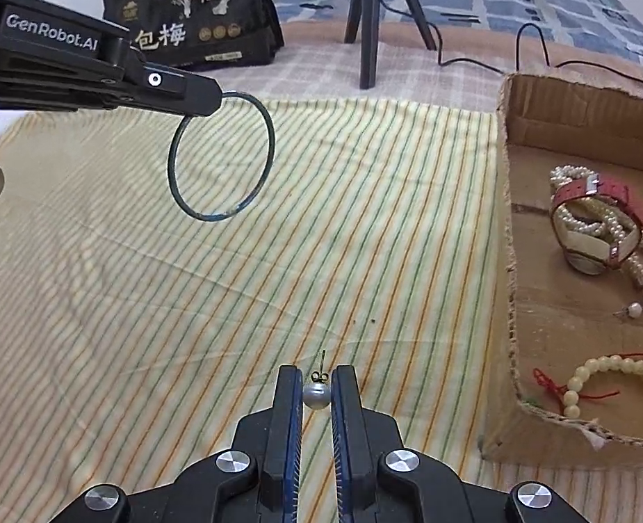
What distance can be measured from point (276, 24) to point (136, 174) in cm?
28.3

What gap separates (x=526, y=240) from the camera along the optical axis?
9.54 inches

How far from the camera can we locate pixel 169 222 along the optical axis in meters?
0.295

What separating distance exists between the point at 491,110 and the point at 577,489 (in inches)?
12.71

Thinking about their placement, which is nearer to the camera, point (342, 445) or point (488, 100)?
point (342, 445)

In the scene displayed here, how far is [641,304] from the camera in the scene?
0.199 m

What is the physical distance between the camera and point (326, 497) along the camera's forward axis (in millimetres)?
166

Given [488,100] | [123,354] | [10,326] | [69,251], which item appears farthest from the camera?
[488,100]

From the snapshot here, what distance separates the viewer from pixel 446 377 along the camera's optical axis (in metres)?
0.196

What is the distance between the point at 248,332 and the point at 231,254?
2.37 inches

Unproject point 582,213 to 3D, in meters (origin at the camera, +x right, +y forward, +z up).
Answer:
(0.176, 0.250, 0.033)

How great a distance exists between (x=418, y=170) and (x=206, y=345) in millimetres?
190

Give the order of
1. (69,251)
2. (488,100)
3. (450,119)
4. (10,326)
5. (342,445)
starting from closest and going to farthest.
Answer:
(342,445) < (10,326) < (69,251) < (450,119) < (488,100)

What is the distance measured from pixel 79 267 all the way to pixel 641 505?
0.371 meters

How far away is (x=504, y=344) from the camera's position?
0.494 ft

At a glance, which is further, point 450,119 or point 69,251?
point 450,119

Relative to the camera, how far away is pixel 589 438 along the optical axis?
0.362 feet

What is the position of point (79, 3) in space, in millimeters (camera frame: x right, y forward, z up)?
(-397, 530, 429)

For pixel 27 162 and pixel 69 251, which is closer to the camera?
pixel 69 251

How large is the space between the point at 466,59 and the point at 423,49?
65 millimetres

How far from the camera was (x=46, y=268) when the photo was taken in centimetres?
27.9

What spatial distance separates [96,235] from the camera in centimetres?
29.5

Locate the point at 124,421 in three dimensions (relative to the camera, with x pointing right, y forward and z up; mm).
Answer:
(-103, 197, -84)
